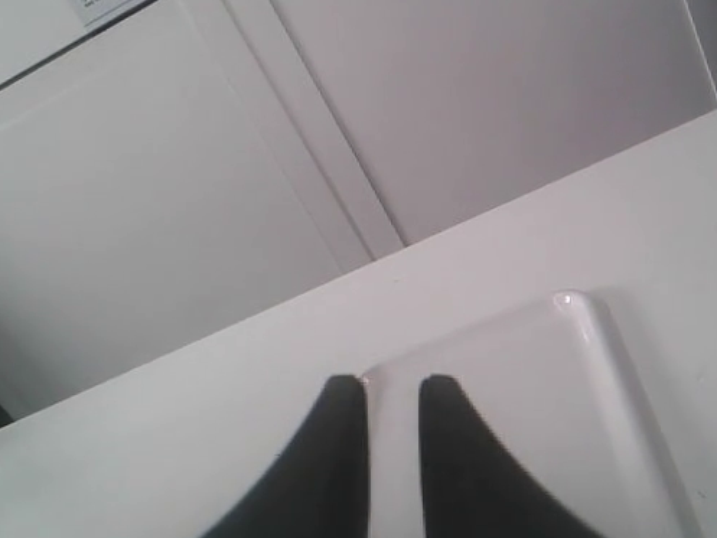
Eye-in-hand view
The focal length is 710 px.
Given the spot at <107, 299> and the white tray @ <615, 403>, return the one farther from the camera. Answer in JSON. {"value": "spot at <107, 299>"}
Given the spot at <54, 218> and the spot at <522, 306>, return the one farther from the camera. Answer in JSON. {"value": "spot at <54, 218>"}
Given the spot at <512, 59> and the spot at <240, 453>, return the one farther from the camera. Answer in JSON. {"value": "spot at <512, 59>"}
